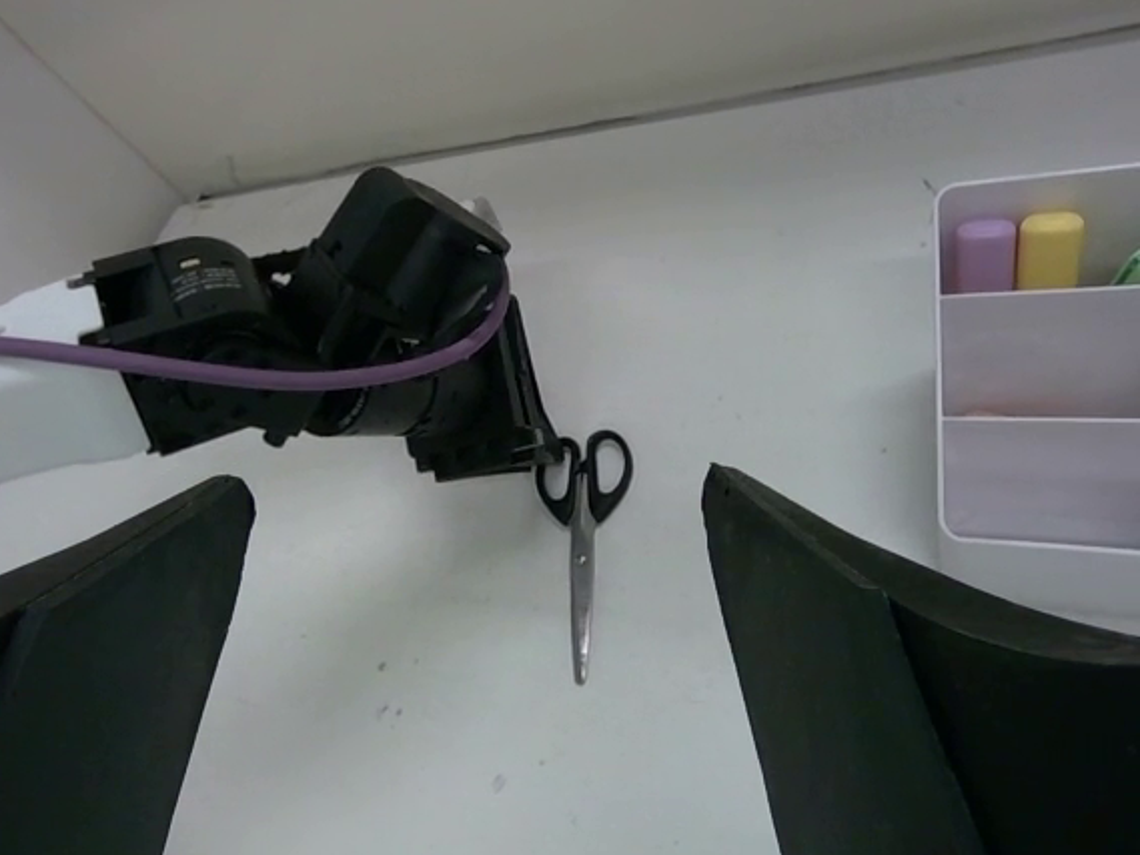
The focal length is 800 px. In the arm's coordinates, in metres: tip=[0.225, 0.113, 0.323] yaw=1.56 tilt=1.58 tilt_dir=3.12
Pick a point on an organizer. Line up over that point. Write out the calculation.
Organizer: at (1040, 481)
Spot straight below the gripper: (769, 822)
Error right in the image ≈ 0.156 m
Error up in the image ≈ 0.115 m
Image right, in the arm's axes = (cos(yaw), sin(yaw)) = (cos(1.56), sin(1.56)) = (0.011, 1.000)
Image up, in the arm's axes = (-sin(yaw), cos(yaw)) = (-1.000, 0.011)
Move = error right × image right + error up × image up = 0.156 × (0.011, 1.000) + 0.115 × (-1.000, 0.011) = (-0.113, 0.157) m
Target = tip + move = (0.225, 0.113) + (-0.113, 0.157) = (0.112, 0.270) m
Distance to move = √((-0.113)² + 0.157²) = 0.193 m
Lined up to begin with (within 0.02 m)? 0.193 ≥ 0.02, so no
